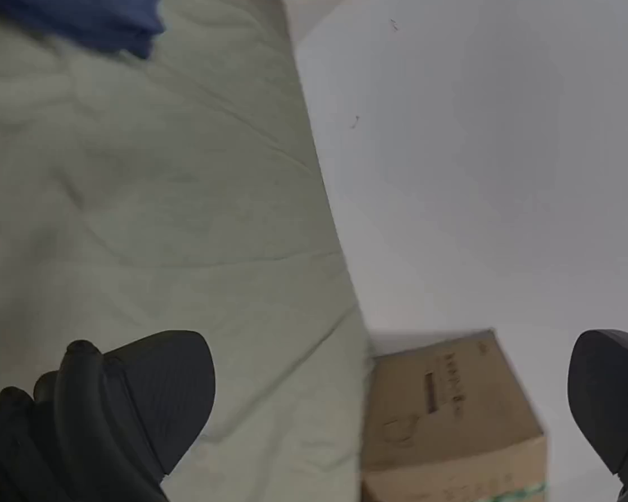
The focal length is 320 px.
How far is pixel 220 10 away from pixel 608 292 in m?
1.603

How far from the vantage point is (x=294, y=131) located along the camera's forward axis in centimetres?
86.8

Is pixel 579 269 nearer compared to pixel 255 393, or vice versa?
pixel 255 393

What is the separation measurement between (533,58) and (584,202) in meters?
0.582

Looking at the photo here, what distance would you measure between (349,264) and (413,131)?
1.764ft

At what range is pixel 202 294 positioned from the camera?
15.68 inches

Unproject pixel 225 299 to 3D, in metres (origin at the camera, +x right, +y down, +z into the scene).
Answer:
(-0.124, 0.070, 0.440)

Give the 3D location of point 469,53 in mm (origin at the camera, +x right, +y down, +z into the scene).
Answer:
(519, -677, 860)

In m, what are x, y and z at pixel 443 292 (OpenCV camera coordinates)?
(0.475, 0.167, 1.129)

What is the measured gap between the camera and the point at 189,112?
41.7 cm

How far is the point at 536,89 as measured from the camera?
820 mm

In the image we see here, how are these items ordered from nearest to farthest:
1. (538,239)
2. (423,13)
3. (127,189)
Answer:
(127,189)
(423,13)
(538,239)

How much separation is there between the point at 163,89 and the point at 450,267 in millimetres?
1048

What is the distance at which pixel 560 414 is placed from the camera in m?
1.109

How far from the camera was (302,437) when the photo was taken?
515 mm

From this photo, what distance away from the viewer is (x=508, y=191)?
958 mm

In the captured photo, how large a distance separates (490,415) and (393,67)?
1146mm

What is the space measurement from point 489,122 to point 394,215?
47.7 cm

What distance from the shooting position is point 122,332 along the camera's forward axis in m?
0.273

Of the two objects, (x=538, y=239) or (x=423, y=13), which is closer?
(x=423, y=13)

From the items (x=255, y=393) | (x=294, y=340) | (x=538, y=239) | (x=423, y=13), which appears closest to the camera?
(x=255, y=393)

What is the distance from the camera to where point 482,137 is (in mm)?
934

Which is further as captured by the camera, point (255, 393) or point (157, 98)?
point (255, 393)
